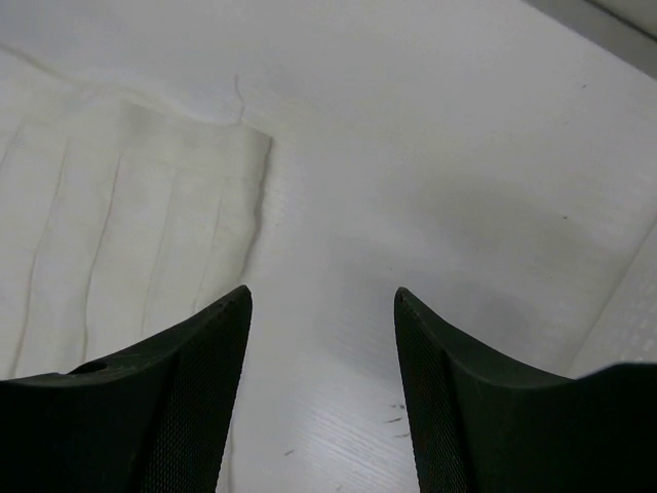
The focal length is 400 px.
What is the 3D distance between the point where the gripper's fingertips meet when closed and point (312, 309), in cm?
13.5

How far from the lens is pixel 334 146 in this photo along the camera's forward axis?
272 millimetres

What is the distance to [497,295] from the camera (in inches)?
11.14

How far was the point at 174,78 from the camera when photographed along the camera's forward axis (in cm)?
26.5

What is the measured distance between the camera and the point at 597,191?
278 mm

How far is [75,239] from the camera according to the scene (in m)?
0.27

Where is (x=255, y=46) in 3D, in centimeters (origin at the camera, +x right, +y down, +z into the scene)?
(-5.5, -13.0, 26.5)

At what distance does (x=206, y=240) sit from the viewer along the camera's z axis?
274mm

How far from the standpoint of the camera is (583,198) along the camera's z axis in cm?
27.8

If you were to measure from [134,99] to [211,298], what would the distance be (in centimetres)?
14.2

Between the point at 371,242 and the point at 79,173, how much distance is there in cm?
20.2

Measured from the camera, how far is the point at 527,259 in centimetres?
28.1

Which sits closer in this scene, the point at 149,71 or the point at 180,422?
the point at 180,422

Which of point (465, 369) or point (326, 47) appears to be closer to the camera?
point (465, 369)

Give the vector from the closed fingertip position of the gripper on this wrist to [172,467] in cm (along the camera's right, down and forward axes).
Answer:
(-2.7, 2.6, -6.9)

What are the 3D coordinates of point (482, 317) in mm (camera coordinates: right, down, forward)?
(103, 53, 284)

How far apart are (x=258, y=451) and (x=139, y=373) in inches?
10.03

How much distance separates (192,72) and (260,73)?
0.04 metres

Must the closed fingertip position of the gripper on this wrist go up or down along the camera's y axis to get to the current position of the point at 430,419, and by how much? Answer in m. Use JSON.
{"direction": "down", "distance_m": 0.020}

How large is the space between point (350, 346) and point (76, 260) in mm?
197

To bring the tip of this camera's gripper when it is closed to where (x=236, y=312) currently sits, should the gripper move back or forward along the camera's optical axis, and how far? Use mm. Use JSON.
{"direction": "back", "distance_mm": 22}

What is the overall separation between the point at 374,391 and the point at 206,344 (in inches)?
8.43

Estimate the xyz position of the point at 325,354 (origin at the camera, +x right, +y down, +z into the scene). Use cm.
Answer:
(-0.8, 7.8, 28.4)

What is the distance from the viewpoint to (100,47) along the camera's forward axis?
0.26 meters

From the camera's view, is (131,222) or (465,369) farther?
(131,222)
